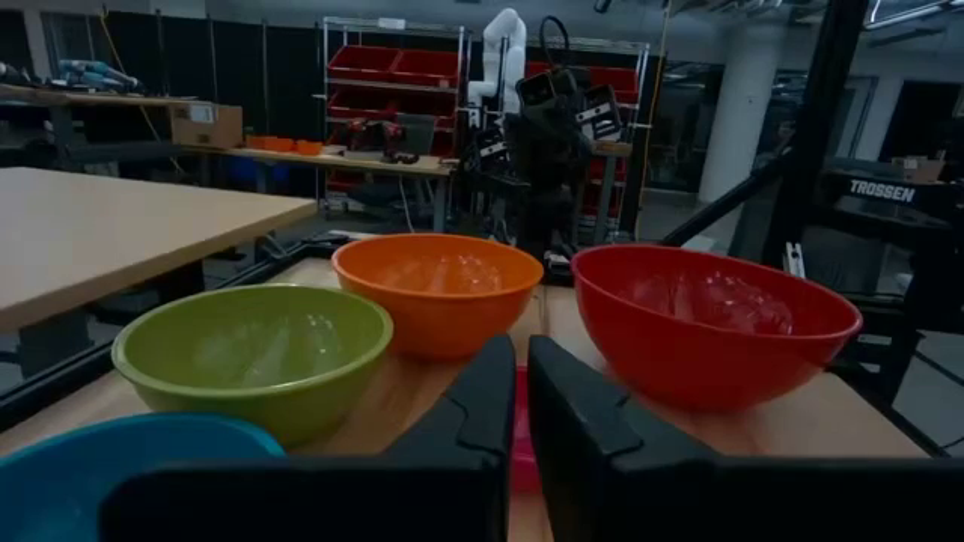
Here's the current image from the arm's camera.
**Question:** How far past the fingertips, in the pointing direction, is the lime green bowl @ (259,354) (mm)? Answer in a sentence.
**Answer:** The forward distance from the fingertips along the gripper's pointing direction to the lime green bowl @ (259,354) is 272 mm.

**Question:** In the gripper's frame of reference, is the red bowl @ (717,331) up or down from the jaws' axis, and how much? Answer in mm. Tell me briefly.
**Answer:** It's 109 mm down in the gripper's frame.

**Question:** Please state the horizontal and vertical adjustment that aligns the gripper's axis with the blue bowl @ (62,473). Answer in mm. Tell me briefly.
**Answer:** Shift 226 mm to the left and 123 mm down.

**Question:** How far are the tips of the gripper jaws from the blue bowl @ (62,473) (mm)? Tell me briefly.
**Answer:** The blue bowl @ (62,473) lies roughly 275 mm from the fingertips.

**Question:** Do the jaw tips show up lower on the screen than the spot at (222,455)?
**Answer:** No.

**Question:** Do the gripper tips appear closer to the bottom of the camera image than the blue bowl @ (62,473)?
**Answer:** No.

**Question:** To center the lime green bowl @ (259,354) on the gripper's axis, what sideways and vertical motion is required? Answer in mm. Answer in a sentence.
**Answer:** Move the gripper 206 mm to the left and 151 mm down.

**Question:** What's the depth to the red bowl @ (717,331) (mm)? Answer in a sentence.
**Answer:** The image puts the red bowl @ (717,331) at a depth of 366 mm.

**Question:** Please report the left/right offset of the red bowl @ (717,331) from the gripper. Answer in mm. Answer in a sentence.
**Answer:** With respect to the gripper tips, the lateral displacement of the red bowl @ (717,331) is 164 mm to the right.

